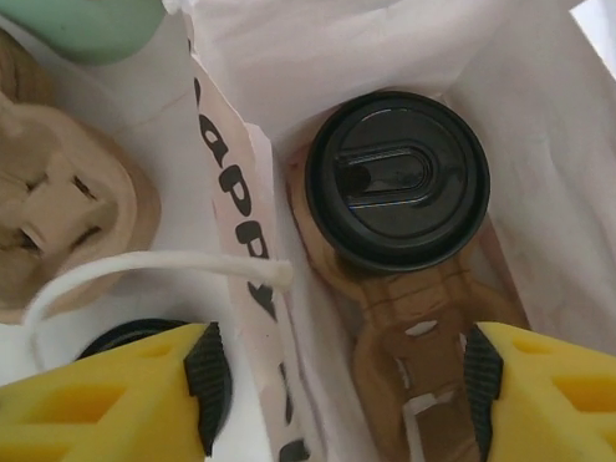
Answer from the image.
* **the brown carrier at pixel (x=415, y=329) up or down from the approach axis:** Down.
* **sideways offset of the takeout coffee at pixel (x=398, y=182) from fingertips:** 0.03 m right.
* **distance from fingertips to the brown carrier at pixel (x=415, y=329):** 0.23 m.
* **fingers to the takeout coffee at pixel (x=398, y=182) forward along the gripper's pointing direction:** 0.13 m.
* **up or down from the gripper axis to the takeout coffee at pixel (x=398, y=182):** Down.
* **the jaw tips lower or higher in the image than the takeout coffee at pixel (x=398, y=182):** Lower.
